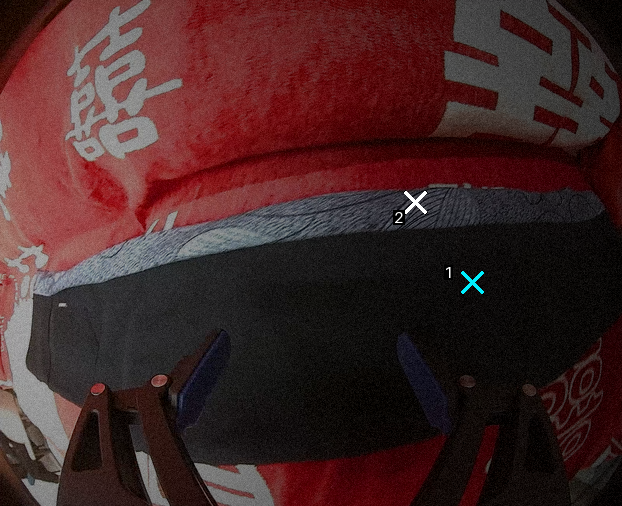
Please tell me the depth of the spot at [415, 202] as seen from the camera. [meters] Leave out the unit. 0.152
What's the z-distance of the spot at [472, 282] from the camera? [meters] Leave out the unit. 0.127
